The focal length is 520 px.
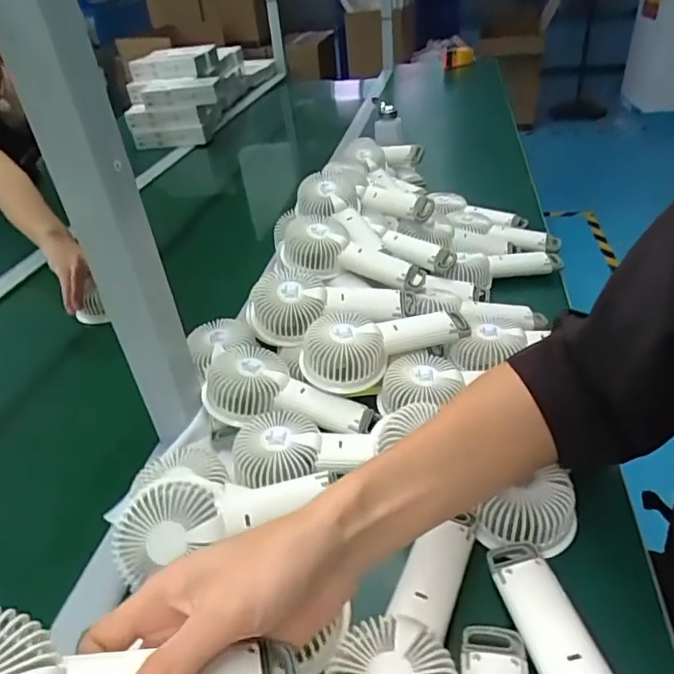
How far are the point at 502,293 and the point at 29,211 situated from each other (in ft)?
2.346

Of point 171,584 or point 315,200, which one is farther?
point 315,200

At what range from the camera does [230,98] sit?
1682mm

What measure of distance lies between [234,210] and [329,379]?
1.113 meters

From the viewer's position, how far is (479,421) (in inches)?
13.95

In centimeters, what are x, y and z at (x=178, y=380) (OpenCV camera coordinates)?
(-14.8, 4.0, 49.7)

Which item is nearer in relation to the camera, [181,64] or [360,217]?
[360,217]

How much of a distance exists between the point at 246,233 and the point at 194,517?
4.209 feet

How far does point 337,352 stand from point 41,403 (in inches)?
18.90

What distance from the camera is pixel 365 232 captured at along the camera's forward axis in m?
0.684

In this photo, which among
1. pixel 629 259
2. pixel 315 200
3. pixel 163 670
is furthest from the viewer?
pixel 315 200

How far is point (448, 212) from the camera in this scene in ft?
2.674

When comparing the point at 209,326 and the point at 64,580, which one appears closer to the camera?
the point at 209,326

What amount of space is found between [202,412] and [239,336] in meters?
0.123

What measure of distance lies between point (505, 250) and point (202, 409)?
0.476m

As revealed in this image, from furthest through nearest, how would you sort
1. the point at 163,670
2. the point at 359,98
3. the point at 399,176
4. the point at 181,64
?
the point at 359,98 → the point at 181,64 → the point at 399,176 → the point at 163,670

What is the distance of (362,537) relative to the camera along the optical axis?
0.294 meters

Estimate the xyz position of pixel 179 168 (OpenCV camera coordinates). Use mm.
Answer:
(-386, -414, 1286)

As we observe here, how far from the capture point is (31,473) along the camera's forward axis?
2.471 ft

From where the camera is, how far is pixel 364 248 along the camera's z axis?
650 mm

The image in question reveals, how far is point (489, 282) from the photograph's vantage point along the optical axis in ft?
2.290

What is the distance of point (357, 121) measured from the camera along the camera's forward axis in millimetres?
1352

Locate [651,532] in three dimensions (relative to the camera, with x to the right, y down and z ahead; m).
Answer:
(0.348, 0.215, 0.576)
